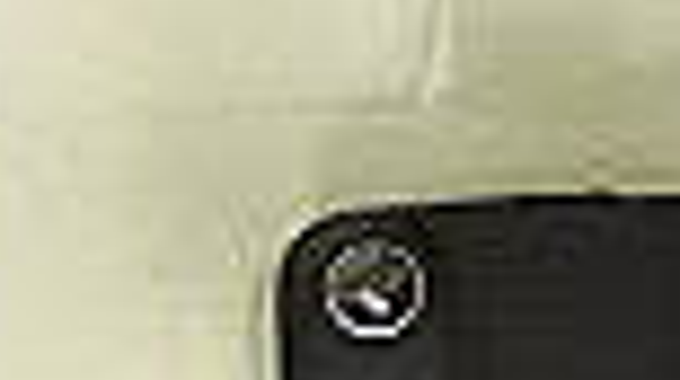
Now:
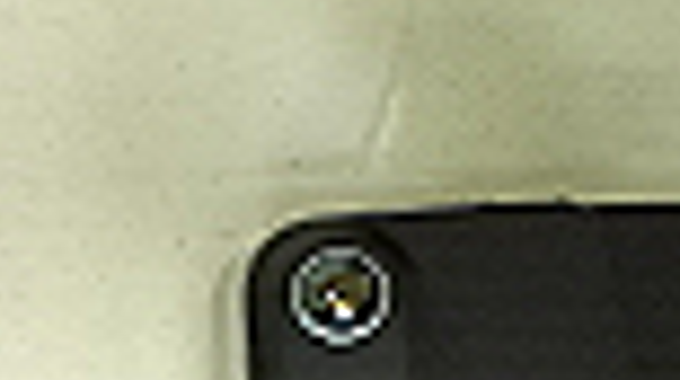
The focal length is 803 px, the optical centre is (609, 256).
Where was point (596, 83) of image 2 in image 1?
[645, 71]
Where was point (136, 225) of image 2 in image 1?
[185, 217]
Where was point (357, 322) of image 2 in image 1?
[393, 315]
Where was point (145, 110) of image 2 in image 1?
[194, 103]
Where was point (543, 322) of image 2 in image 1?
[583, 317]
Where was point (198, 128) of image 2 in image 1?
[246, 120]
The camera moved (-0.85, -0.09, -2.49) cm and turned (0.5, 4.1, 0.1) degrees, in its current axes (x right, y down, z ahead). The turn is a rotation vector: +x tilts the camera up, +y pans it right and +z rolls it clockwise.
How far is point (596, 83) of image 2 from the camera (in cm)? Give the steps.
Match in image 1: (645, 71)
Lens distortion: small
Without the rotation = (645, 71) rotated by (-0.5, -4.1, -0.1) degrees = (587, 78)
Shift in x = 587 - 596 = -9 px, too small to triangulate
Depth ~ 90.0 cm
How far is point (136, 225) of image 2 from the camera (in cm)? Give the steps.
Match in image 1: (185, 217)
Lens distortion: small
Without the rotation = (185, 217) rotated by (-0.5, -4.1, -0.1) degrees = (109, 223)
Shift in x = 109 - 136 = -27 px
Pixels from centre = 109 - 609 = -500 px
Depth = (focal length * move right - pixels from centre * move ahead) / shift = (803 * (-0.85) - (-500) * (-2.49)) / (-27) = (-682.55 - 1245) / (-27) = -1927.55 / (-27) = 71.4 cm
